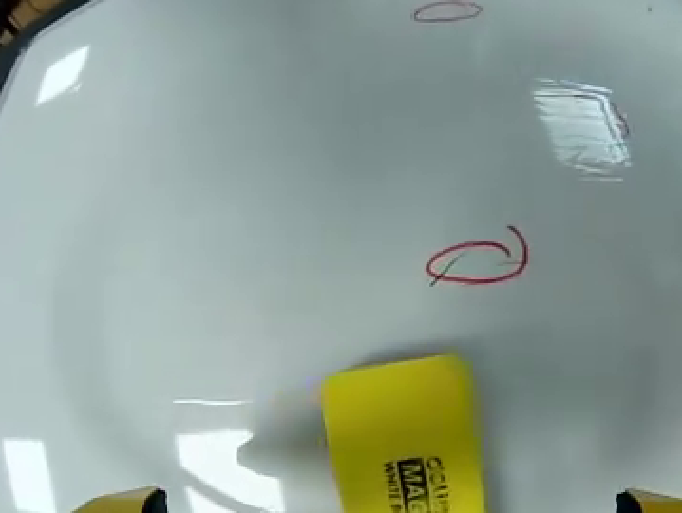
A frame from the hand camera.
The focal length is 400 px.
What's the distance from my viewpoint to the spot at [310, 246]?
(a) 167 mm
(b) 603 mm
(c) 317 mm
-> a
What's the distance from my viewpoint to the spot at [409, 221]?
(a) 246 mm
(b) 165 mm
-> b
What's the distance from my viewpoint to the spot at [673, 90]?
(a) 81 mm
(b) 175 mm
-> b
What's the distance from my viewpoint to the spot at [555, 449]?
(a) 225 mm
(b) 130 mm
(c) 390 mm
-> b
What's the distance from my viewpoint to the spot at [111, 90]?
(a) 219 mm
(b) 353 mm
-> a
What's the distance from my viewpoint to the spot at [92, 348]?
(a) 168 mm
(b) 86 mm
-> a
